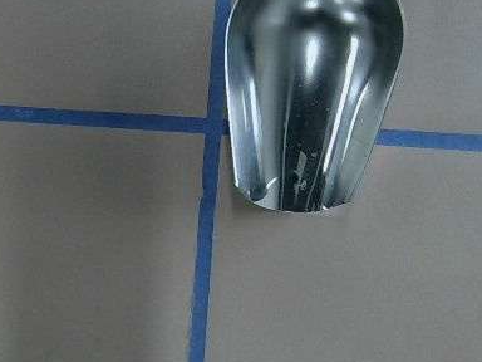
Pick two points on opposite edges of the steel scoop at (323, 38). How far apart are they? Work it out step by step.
Physical span ≈ 9.5 cm
Edge pixels: (226, 38), (403, 38)
Span in pixels = 403 − 226 = 177 px
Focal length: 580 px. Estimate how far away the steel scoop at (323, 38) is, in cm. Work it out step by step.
Depth = focal length × physical span / span in pixels = 580 × 9.5 / 177 = 31.1 cm
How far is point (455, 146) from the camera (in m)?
0.35
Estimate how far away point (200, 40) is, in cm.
36.6
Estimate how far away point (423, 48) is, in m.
0.35
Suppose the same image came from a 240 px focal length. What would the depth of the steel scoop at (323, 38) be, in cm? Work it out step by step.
Depth = focal length × physical span / span in pixels = 240 × 9.5 / 177 = 12.9 cm
